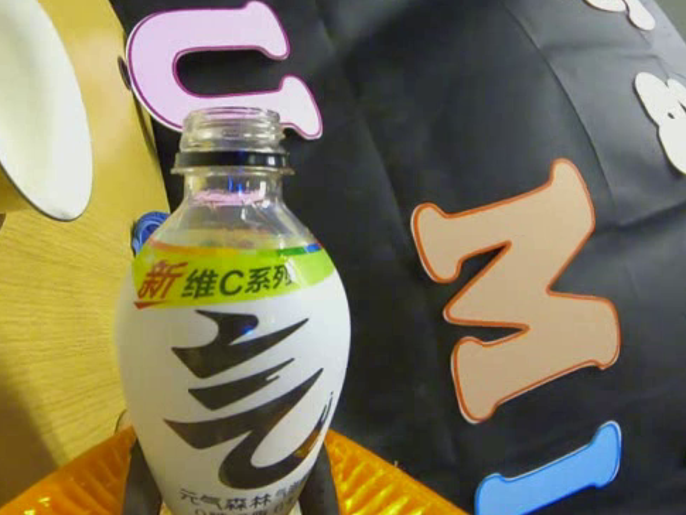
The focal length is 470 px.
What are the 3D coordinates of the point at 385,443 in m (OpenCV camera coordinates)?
(0.072, 0.295, 0.589)

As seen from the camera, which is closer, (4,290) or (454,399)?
(4,290)

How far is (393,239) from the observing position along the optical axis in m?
0.629

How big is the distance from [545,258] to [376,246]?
10.44 inches

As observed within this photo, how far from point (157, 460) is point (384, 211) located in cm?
57.0

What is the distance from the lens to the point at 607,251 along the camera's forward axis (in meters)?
0.669

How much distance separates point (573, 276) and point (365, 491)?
65.7cm

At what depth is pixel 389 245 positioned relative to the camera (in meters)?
0.627

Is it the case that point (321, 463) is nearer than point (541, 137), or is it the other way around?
point (321, 463)

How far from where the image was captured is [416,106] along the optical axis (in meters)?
0.667

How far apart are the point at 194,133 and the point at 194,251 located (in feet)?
0.100

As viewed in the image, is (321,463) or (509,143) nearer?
(321,463)

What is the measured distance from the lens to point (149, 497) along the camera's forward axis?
8.8 cm

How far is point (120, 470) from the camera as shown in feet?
0.311

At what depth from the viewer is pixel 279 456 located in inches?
3.46

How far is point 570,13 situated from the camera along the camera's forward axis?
728 mm

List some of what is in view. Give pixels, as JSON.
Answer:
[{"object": "water bottle", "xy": [234, 378]}]

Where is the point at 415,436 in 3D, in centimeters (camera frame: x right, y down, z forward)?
(11.4, 28.4, 59.3)
